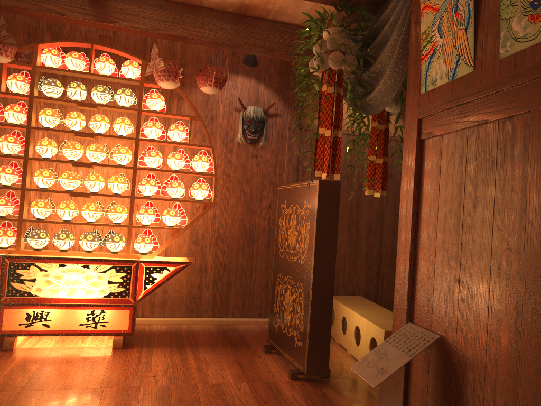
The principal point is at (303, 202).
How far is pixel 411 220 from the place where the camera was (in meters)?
2.18

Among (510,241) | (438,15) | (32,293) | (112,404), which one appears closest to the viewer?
(510,241)

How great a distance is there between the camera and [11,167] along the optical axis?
3299 millimetres

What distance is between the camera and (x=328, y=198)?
2889 mm

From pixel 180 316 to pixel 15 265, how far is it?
1477mm

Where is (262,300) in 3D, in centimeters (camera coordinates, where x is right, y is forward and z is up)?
(-39, 444, -92)

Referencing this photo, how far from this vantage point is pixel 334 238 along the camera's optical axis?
9.52 feet

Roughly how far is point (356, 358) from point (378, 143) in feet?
5.56

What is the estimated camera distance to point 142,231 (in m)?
4.13

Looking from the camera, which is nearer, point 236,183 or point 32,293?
point 32,293

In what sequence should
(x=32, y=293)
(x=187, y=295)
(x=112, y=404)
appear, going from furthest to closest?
(x=187, y=295) → (x=32, y=293) → (x=112, y=404)

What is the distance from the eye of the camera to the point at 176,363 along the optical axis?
10.0 ft

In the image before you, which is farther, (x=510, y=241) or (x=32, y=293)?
(x=32, y=293)

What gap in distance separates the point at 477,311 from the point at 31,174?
366 cm

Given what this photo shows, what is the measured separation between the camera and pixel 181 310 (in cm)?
421

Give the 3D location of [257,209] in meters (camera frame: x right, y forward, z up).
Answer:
(-0.44, 4.43, -0.06)

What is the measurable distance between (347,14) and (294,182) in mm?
1858

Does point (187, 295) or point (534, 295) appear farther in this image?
point (187, 295)

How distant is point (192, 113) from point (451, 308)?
3129mm

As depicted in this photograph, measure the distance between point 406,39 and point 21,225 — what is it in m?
2.85

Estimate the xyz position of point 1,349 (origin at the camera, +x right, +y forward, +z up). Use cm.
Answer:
(-200, 310, -97)

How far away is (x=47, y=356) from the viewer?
3037 mm

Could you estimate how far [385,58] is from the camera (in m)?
2.72
